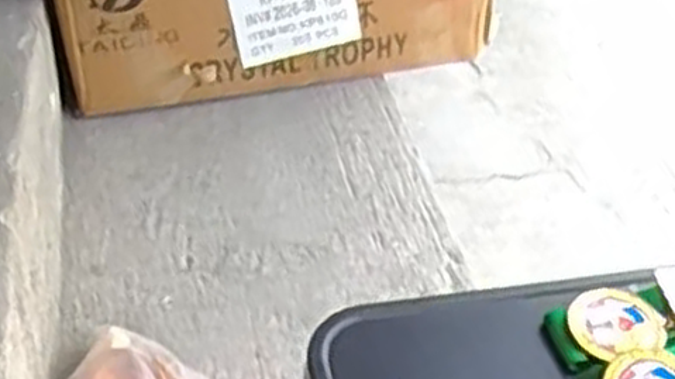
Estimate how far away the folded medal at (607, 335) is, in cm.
41.9
